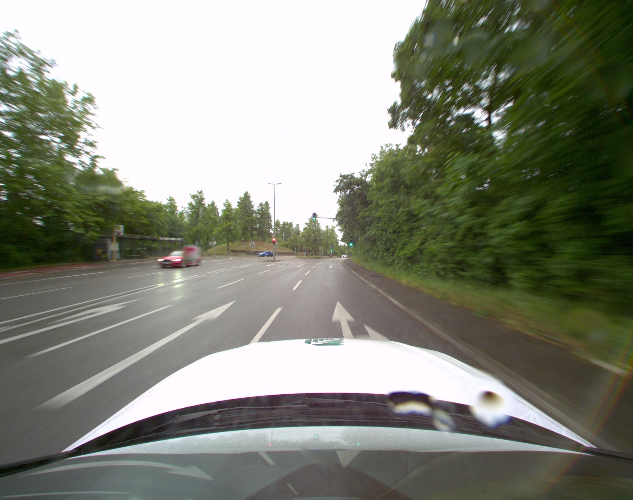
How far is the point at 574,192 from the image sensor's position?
13.7 ft

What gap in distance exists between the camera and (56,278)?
40.4 ft

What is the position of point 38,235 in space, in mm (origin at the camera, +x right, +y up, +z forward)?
(-20103, 901, 16856)

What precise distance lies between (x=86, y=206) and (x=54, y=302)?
18420mm

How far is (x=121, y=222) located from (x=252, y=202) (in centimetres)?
4961

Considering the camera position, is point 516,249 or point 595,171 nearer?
point 595,171

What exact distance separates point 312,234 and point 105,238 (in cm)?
3865

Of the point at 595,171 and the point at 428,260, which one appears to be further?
the point at 428,260

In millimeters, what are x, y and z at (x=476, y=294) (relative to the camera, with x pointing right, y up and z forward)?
(3879, -1135, 5915)

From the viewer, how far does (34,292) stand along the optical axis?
8648 mm

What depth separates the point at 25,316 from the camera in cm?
558

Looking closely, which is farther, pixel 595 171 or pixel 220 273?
pixel 220 273

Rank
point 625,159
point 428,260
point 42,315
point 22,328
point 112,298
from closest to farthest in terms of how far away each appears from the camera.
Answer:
point 625,159
point 22,328
point 42,315
point 112,298
point 428,260

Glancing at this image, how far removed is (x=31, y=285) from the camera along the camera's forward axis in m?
10.0

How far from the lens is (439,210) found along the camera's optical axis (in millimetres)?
7807

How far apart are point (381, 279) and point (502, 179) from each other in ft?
21.6

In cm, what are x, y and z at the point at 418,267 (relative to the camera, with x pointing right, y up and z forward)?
(401, -77, 974)

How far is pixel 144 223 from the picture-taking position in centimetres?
2662

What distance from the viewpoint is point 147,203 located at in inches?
1079

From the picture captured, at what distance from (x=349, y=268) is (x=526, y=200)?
16512 millimetres

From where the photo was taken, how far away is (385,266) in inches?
576

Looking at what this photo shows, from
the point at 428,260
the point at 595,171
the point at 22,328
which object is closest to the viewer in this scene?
the point at 595,171

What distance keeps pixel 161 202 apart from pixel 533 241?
1740 inches
